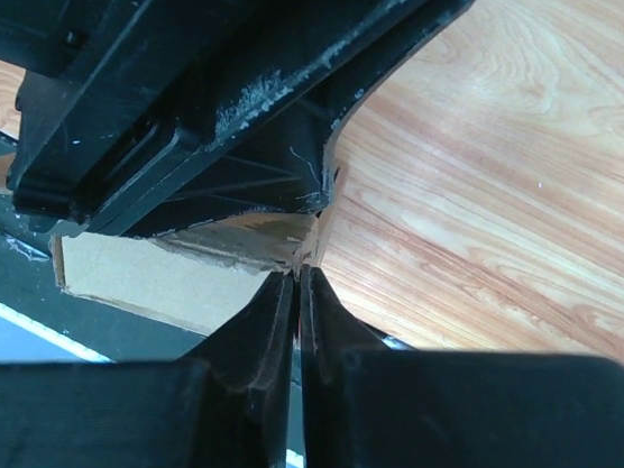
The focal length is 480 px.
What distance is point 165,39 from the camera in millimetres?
64

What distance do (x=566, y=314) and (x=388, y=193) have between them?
0.135 metres

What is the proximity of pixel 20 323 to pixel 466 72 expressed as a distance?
1.121 feet

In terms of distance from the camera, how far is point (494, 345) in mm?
315

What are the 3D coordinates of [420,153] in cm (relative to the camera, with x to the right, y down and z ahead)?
(6.2, -4.6, 27.7)

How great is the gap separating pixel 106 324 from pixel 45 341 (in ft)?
0.175

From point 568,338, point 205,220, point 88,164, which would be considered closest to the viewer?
point 88,164

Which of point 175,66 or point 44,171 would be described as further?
point 44,171

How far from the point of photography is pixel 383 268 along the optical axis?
0.304m

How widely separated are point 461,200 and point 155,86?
24.0 cm

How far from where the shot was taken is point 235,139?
0.277 ft

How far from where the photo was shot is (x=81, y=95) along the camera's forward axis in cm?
7.1

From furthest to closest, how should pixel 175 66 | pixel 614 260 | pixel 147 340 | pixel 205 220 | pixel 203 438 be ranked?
1. pixel 147 340
2. pixel 614 260
3. pixel 205 220
4. pixel 175 66
5. pixel 203 438

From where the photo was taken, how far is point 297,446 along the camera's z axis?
35.1cm

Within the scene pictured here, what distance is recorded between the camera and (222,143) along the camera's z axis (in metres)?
0.085

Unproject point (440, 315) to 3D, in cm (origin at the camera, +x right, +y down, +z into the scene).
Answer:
(8.2, 5.2, 31.2)

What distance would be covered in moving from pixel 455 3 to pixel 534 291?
0.892ft

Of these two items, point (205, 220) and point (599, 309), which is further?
point (599, 309)

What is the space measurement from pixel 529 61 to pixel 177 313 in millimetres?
218

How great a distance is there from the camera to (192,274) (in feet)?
0.547

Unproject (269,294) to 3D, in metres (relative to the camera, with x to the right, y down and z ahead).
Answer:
(-0.010, 0.014, 0.115)

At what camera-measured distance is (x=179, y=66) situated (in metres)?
0.069

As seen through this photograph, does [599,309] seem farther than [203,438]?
Yes
